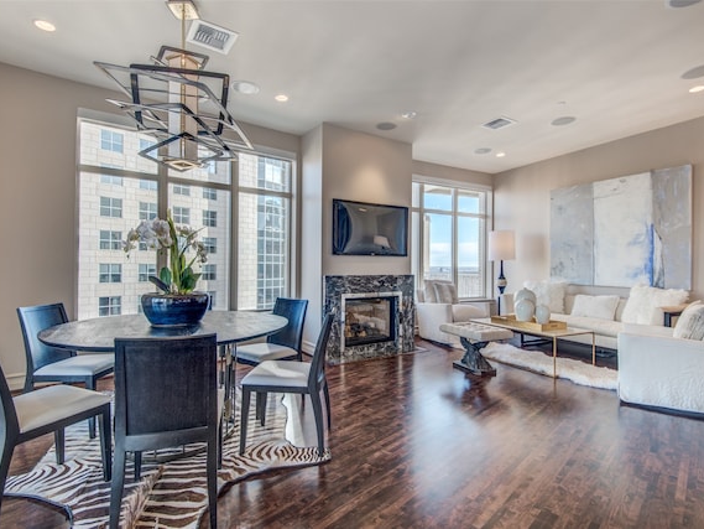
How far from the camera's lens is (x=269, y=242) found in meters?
5.11

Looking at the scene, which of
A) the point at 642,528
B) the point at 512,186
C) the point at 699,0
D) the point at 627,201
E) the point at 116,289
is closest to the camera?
the point at 642,528

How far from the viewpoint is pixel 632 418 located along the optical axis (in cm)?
295

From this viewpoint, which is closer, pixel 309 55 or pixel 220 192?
pixel 309 55

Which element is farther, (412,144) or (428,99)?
(412,144)

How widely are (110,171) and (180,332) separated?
278 cm

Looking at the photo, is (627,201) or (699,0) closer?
(699,0)

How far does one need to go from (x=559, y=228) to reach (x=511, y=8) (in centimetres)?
440

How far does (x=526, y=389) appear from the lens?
363 centimetres

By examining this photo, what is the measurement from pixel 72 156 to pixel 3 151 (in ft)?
1.67

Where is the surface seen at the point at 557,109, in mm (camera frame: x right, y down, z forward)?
(2395, -1803, 4338)

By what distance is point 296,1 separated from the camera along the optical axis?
2.54m

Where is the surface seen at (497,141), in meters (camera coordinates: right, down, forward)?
(2.16, -1.81, 5.51)

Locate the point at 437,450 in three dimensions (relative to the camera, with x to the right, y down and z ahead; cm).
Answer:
(55, 120, 242)

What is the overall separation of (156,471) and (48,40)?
341 cm

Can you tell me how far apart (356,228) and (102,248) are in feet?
9.59

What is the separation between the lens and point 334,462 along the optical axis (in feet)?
7.42

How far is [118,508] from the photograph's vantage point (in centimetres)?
161

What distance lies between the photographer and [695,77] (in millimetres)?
3594

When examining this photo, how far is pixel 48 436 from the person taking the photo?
8.59 ft

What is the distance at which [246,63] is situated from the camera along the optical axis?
3.34m

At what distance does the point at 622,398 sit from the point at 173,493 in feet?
11.6

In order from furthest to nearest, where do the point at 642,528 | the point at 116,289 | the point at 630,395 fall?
the point at 116,289, the point at 630,395, the point at 642,528
